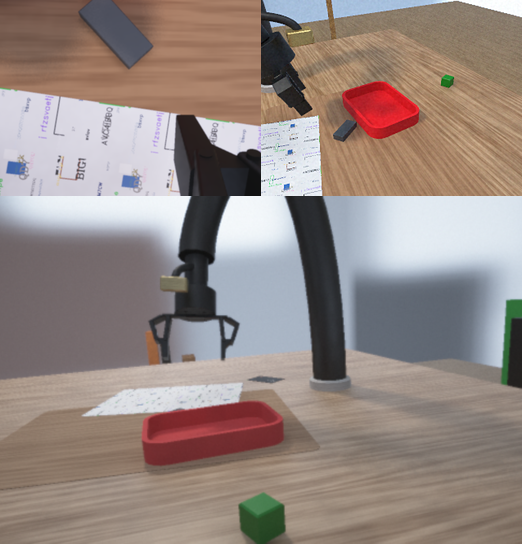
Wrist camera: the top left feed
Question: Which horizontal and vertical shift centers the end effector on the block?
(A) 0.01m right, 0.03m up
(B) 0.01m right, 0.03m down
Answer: (A)

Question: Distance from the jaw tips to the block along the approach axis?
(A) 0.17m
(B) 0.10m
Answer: (B)

